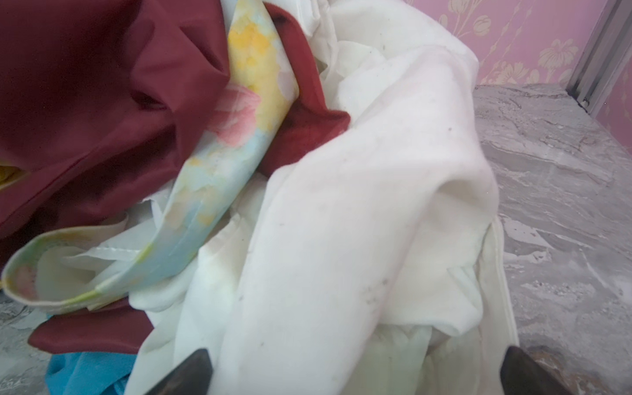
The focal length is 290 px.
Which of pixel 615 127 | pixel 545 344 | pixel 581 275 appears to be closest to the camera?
pixel 545 344

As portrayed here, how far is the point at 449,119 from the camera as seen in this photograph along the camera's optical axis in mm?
98

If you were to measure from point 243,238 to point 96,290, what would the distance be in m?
0.06

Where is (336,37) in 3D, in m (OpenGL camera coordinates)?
(0.016, 0.106, -0.206)

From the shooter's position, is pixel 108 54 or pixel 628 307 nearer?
pixel 108 54

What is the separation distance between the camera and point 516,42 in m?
0.36

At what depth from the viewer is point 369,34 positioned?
0.720ft

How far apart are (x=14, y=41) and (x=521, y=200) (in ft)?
1.04

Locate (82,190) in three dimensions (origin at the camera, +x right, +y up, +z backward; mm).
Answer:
(-107, 3, -152)

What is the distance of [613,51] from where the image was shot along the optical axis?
326mm

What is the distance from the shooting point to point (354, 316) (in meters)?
0.08

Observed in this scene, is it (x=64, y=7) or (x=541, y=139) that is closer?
(x=64, y=7)

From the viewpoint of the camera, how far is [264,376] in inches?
3.35

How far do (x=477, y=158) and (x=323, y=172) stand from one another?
2.03 inches

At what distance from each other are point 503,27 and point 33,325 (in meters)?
0.54

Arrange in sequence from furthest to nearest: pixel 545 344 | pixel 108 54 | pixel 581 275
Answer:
pixel 581 275
pixel 545 344
pixel 108 54

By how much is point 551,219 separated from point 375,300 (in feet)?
0.73

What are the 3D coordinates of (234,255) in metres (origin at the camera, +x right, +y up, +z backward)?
(-0.031, -0.022, -0.123)

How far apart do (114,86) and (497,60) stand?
445 millimetres

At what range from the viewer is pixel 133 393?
12.4 cm

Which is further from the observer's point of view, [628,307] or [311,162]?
[628,307]

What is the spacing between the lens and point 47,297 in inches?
5.07

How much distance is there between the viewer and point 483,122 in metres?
0.32
